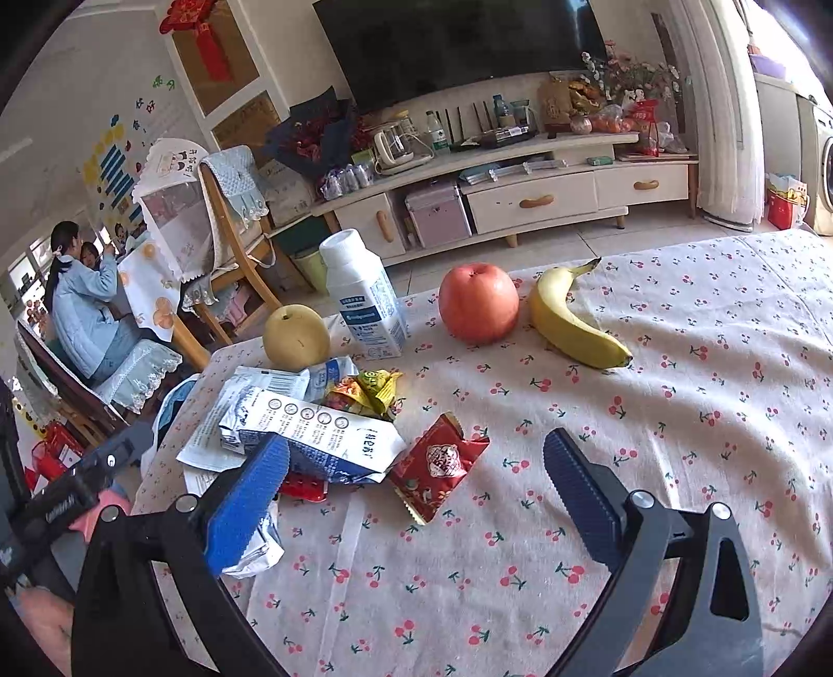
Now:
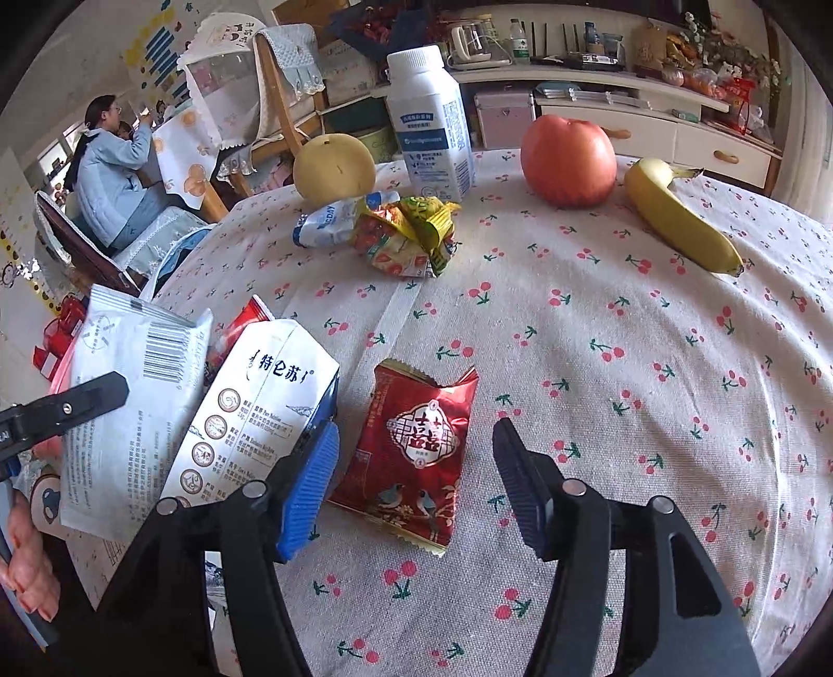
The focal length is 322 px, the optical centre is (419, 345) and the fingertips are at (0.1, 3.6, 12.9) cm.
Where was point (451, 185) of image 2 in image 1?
[390, 345]
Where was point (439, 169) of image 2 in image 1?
[378, 335]
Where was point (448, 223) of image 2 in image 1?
[391, 395]
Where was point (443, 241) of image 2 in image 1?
[389, 407]
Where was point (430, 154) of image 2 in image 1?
[368, 326]
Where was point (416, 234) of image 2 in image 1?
[369, 401]
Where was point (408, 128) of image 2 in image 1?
[347, 308]
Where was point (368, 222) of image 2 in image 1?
[334, 396]
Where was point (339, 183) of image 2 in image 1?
[302, 354]
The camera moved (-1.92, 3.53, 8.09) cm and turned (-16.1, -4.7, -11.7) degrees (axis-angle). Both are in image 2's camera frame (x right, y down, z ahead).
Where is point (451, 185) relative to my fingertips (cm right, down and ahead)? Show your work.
In image 1: (390, 345)
Lens distortion: too large to triangulate
Estimated depth: about 23.6 cm
Right of the camera: about 2.6 cm
Down from the camera: about -12.9 cm
Offset = (right, down, depth) - fingertips = (2.6, -12.9, 23.6) - (0.1, 3.6, 12.9) = (2.5, -16.5, 10.7) cm
Is that point where the fingertips would close? no
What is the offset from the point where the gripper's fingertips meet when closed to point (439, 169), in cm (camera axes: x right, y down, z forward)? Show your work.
In image 1: (378, 335)
Lens distortion: too large to triangulate
Estimated depth: about 22.7 cm
Right of the camera: about 1.6 cm
Down from the camera: about -13.9 cm
Offset = (right, down, depth) - fingertips = (1.6, -13.9, 22.7) - (0.1, 3.6, 12.9) = (1.5, -17.5, 9.8) cm
Is that point where the fingertips would close? no
